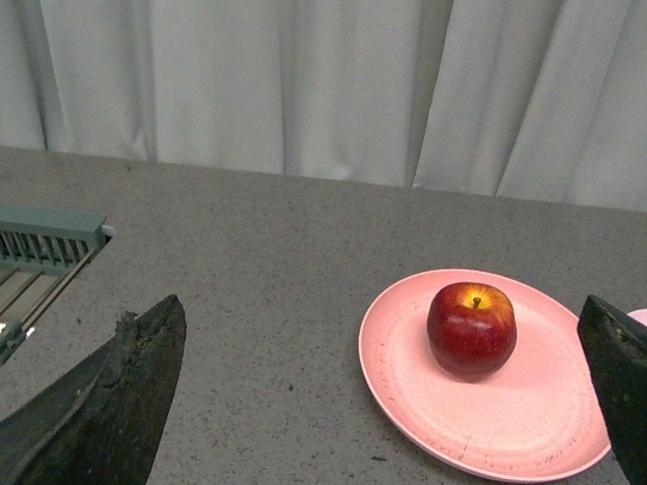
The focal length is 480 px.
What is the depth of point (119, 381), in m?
0.073
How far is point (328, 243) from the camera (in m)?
0.608
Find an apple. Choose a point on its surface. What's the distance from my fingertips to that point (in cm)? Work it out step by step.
Where the fingertips would meet: pixel (382, 310), depth ≈ 10.2 cm
Apple: pixel (471, 317), depth ≈ 39.6 cm
Forward = object depth - fingertip depth = 39.6 - 10.2 = 29.4 cm
Right of the fingertips ≈ 10.4 cm
Down from the fingertips ≈ 6.0 cm
Distance = √(forward² + right² + down²) = √(29.4² + 10.4² + 6.0²) = 31.8 cm
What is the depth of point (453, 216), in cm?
68.0
